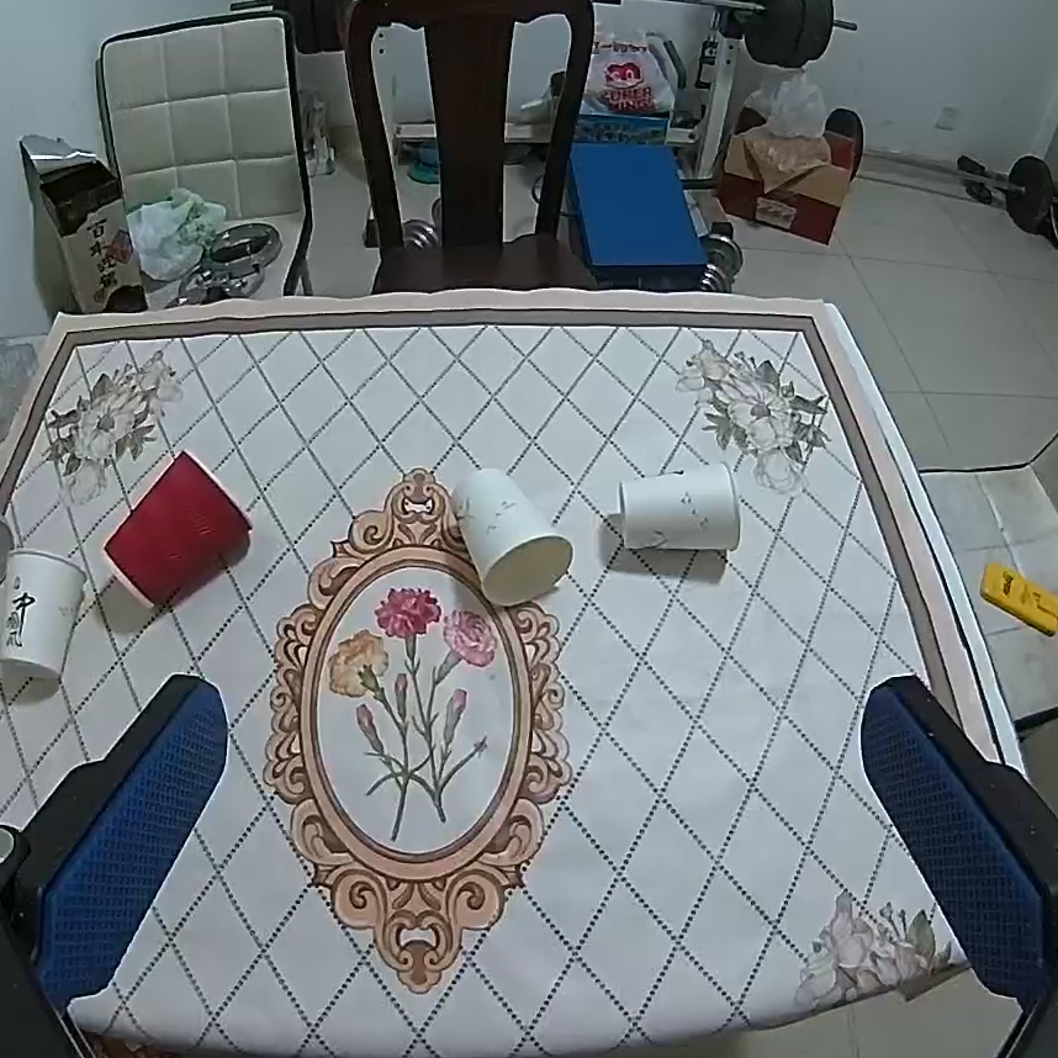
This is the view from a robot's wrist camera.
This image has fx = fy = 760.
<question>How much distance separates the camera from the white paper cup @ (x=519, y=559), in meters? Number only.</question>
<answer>0.544</answer>
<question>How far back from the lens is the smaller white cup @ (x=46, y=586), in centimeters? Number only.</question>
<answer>49.3</answer>
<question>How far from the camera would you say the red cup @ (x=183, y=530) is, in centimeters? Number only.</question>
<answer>53.0</answer>
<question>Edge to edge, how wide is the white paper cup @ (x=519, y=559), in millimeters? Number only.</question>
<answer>61</answer>
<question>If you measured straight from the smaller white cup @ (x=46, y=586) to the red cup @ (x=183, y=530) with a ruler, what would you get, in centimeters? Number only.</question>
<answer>12.6</answer>
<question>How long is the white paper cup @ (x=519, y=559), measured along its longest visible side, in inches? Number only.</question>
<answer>4.1</answer>
